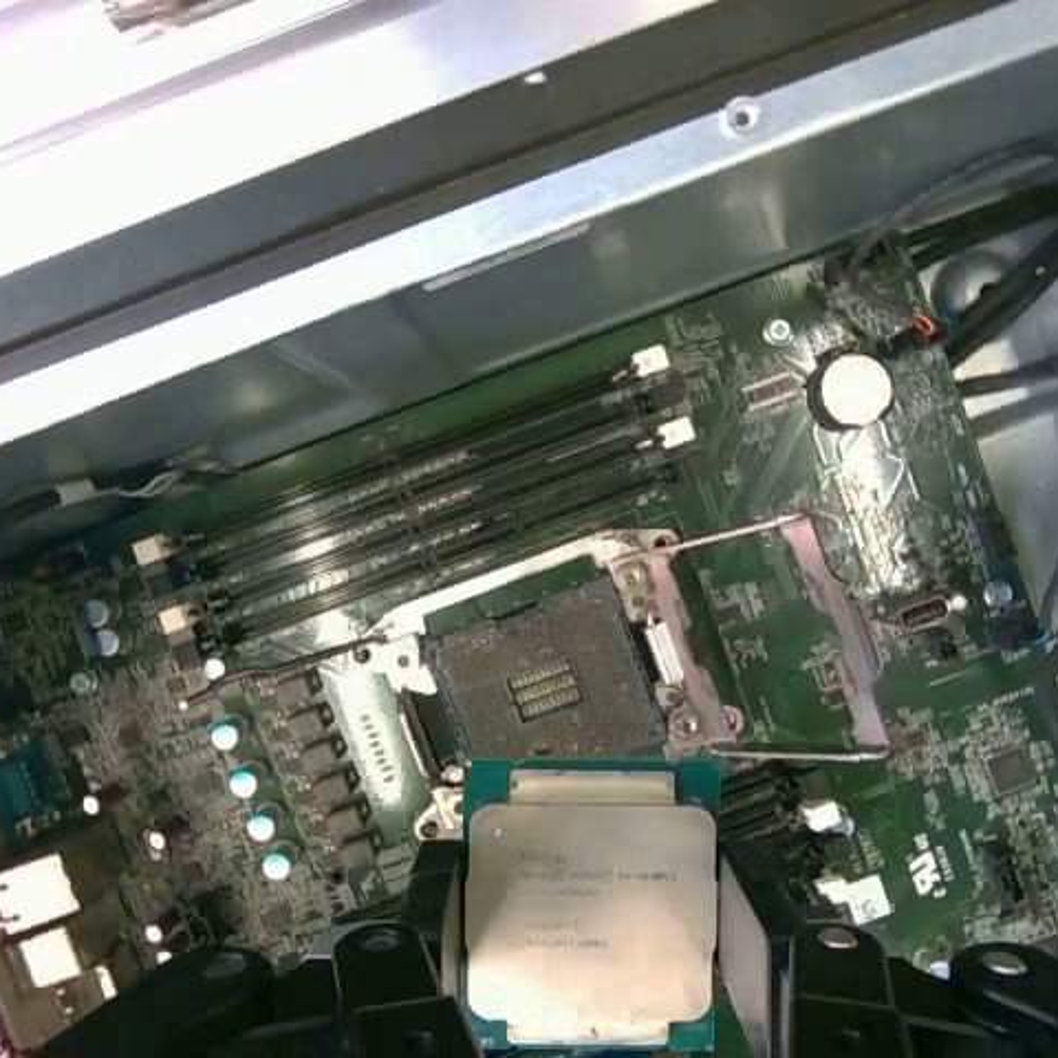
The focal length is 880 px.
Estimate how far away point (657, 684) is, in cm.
25.7
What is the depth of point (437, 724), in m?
0.259
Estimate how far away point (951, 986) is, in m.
0.107
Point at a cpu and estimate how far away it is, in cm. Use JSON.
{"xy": [587, 909], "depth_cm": 15.0}
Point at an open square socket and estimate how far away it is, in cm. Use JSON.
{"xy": [536, 691], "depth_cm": 25.7}
